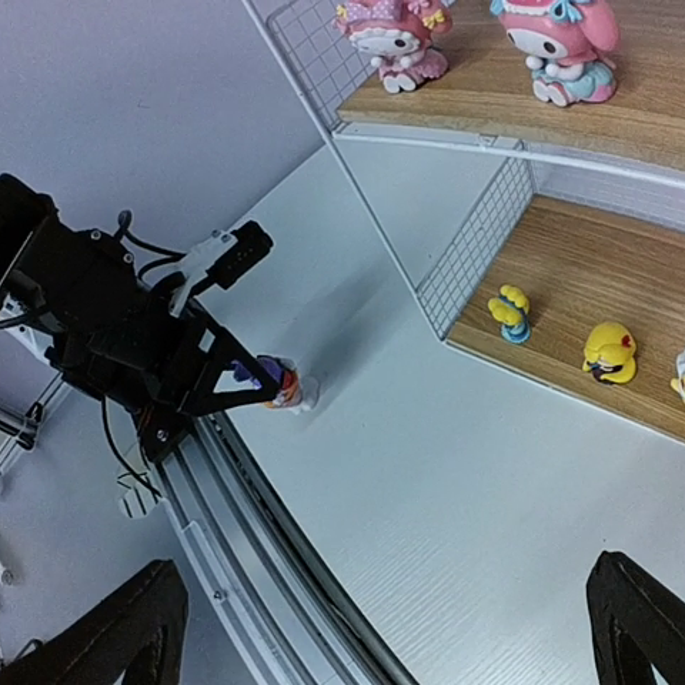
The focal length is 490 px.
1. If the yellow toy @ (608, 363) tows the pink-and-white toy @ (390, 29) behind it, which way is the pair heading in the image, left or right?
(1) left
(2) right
(2)
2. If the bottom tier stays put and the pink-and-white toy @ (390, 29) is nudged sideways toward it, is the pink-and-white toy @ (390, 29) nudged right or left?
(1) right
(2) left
(1)
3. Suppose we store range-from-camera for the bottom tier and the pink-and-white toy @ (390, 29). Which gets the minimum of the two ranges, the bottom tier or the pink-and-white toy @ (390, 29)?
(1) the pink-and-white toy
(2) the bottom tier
(1)
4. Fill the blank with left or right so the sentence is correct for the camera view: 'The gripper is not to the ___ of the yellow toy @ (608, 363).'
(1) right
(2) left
(1)
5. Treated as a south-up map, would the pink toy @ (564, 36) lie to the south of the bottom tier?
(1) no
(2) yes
(2)
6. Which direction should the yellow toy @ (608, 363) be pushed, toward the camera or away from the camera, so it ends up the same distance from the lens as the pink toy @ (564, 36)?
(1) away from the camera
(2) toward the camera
(2)
